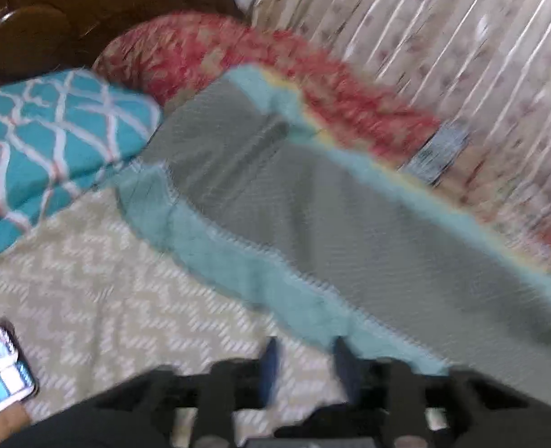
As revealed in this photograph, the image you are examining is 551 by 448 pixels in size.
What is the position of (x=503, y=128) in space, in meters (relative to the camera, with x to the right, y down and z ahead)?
(0.808, -0.379, 0.985)

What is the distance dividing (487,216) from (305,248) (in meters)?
0.48

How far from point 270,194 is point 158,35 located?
417 millimetres

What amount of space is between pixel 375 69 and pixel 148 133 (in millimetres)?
923

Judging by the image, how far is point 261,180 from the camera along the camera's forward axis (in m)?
0.56

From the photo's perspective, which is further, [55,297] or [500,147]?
[500,147]

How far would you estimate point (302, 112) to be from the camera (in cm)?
65.3

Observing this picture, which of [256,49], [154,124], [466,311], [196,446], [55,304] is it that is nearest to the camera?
[196,446]

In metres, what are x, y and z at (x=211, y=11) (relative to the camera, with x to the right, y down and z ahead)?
(-0.224, -0.703, 0.933)

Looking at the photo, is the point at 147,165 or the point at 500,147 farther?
the point at 500,147

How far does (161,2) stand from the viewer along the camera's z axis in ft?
2.44

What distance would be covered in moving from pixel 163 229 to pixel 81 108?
26.2 cm

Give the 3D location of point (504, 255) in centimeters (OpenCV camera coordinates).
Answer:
(41.3, 4.6, 50.8)

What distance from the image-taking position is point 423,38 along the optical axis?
992mm

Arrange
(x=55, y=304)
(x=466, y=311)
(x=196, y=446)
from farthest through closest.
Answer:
(x=466, y=311)
(x=55, y=304)
(x=196, y=446)

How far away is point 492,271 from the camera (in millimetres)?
488

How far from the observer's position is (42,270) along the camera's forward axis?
325 millimetres

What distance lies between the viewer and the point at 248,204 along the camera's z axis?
52.3 cm

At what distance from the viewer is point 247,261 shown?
1.449 ft

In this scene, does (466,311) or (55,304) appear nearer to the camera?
(55,304)

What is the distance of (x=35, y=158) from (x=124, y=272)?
19.8 cm

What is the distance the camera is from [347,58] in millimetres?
1142

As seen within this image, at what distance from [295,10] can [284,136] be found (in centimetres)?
85.8
